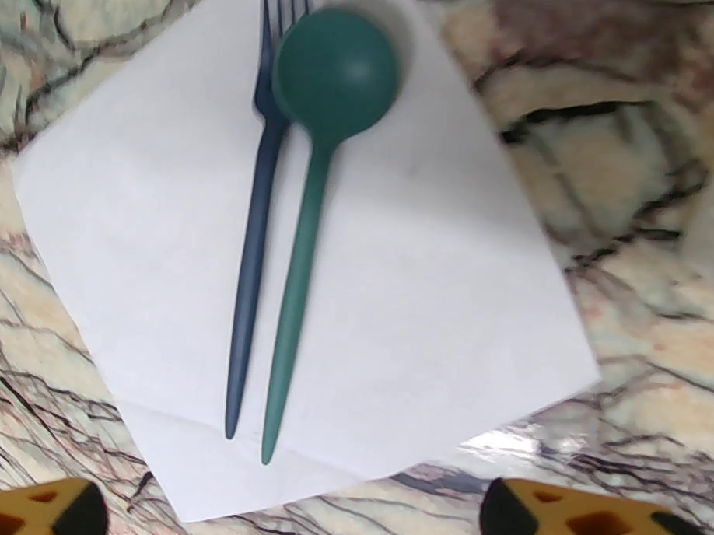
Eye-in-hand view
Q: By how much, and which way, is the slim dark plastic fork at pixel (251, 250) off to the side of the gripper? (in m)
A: That's 0.020 metres to the left.
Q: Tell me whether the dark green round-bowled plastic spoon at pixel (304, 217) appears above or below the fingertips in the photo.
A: The dark green round-bowled plastic spoon at pixel (304, 217) appears above the fingertips in the photo.
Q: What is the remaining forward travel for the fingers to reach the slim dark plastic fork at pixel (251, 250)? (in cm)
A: 10.6 centimetres.
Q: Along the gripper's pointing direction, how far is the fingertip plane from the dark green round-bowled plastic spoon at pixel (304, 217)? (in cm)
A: 10.4 centimetres along the approach axis.
